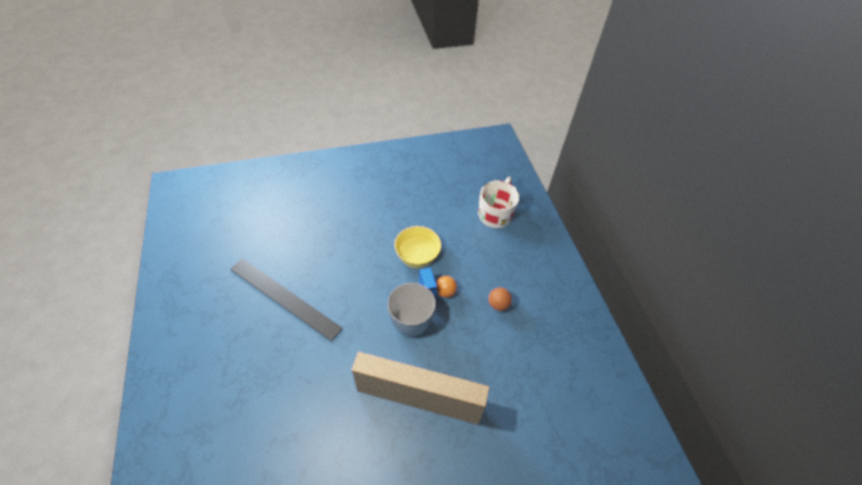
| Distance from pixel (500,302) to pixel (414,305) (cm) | 16 |
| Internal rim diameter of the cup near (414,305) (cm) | 8 |
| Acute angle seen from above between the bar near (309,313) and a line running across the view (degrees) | 35 |
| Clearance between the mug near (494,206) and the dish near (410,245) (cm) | 12 |
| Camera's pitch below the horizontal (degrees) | 53 |
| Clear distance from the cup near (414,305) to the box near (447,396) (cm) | 8 |
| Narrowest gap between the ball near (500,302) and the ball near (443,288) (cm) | 6 |
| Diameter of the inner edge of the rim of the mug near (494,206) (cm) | 7 |
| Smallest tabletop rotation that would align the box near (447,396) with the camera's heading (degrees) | 78 |
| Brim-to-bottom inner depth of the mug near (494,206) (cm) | 6 |
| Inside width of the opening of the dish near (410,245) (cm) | 9 |
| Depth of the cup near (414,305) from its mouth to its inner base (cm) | 6 |
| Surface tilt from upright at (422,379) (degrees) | 90 |
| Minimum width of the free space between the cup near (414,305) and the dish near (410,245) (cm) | 7 |
